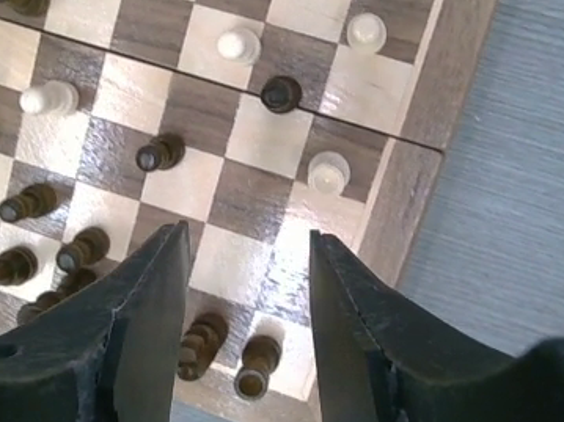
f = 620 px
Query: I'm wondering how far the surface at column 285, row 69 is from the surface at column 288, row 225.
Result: 6.4 cm
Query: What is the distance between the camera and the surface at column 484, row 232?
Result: 27.5 cm
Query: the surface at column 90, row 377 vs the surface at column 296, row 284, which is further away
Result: the surface at column 296, row 284
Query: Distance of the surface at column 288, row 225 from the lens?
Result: 25.8 cm
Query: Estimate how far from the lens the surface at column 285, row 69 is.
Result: 24.6 cm
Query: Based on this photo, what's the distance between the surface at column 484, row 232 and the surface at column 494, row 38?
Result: 8.4 cm
